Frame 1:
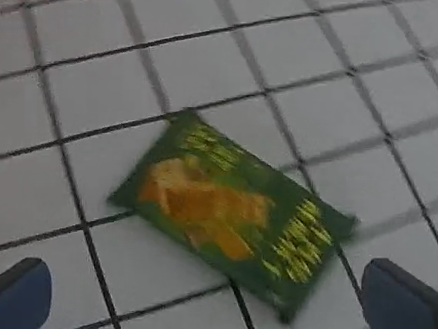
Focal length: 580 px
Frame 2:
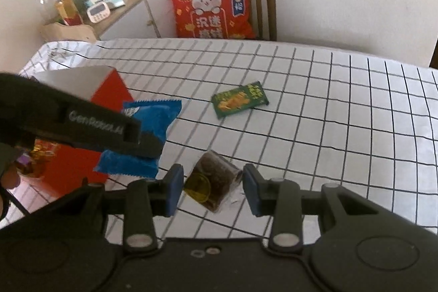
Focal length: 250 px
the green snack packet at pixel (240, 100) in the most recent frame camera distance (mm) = 388
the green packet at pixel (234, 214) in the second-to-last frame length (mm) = 82
